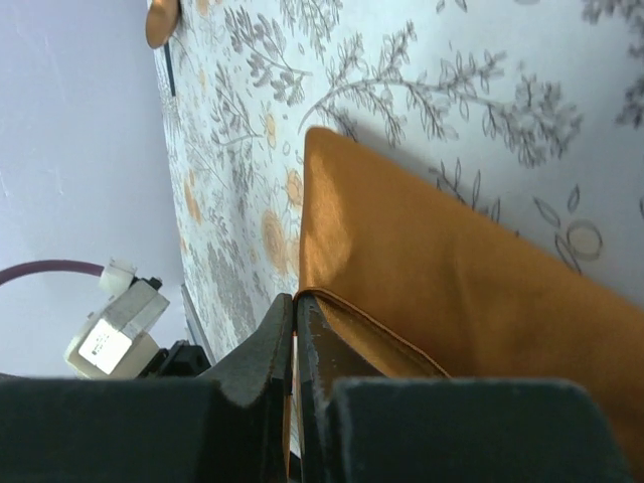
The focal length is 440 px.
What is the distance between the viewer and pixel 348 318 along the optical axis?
5.99 inches

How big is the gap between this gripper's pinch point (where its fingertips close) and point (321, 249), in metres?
0.029

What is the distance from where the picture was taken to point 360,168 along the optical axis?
0.148m

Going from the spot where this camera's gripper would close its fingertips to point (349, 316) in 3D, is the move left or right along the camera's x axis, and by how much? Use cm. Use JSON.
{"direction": "right", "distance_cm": 1.8}

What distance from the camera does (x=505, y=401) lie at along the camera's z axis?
1.32 inches

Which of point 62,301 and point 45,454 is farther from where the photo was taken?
point 62,301

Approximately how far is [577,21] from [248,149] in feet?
0.684

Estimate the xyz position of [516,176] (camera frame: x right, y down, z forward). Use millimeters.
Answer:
(44, -15, 101)

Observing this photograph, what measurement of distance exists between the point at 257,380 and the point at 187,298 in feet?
2.300

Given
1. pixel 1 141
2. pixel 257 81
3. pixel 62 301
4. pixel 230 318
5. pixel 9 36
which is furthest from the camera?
pixel 62 301

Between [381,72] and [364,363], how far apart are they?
0.092 metres

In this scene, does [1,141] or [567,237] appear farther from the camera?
[1,141]

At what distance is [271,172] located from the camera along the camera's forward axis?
0.241 metres

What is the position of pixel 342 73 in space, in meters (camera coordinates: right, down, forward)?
(0.007, -0.060, 0.156)

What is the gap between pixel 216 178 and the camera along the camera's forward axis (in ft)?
1.173

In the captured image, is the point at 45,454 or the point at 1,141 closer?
the point at 45,454

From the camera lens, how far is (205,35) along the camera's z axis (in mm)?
300

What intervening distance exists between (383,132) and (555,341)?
0.079 metres

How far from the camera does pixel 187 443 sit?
1.20 inches

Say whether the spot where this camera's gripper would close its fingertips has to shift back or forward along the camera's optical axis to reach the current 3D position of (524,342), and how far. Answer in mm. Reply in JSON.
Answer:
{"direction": "back", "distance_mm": 45}

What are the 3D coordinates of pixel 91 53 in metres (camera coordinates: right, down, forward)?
(-0.280, -0.228, 0.512)

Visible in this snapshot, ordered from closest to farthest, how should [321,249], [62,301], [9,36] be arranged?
[321,249] < [9,36] < [62,301]

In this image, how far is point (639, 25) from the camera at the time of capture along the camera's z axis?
7.4 cm

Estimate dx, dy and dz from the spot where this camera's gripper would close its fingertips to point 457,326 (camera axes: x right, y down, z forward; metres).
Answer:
(0.046, 0.003, -0.027)

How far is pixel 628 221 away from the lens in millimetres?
82

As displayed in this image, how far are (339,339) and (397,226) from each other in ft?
0.162

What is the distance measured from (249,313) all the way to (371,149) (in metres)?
0.243
